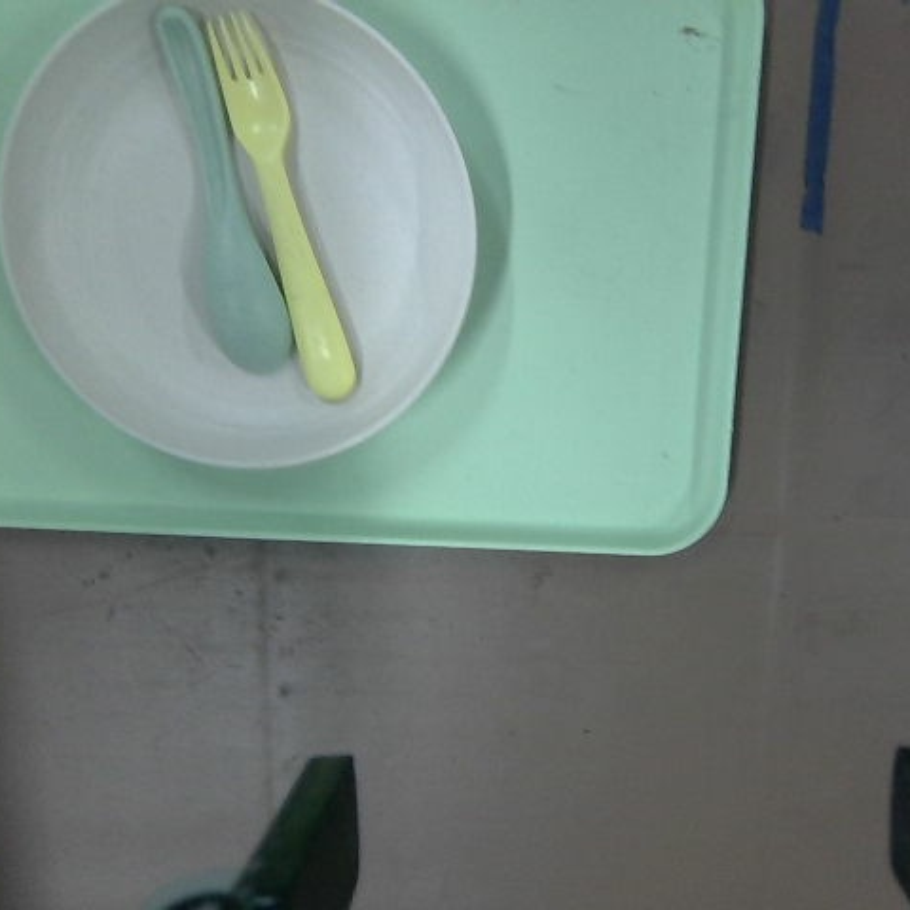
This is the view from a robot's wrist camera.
Operator: If the gripper moved a little to the left in this view, would it get closer to the grey-green spoon at (249, 313)?
Robot: Yes.
Operator: For the fork at (249, 76) to be kept by the crop, which half of the frame should be trimmed off, right or left?
Robot: Right.
Operator: With the camera's rightward direction counted as positive, is the sideways correction the gripper needs to line up with the fork at (249, 76) positive or negative?
Robot: Negative.
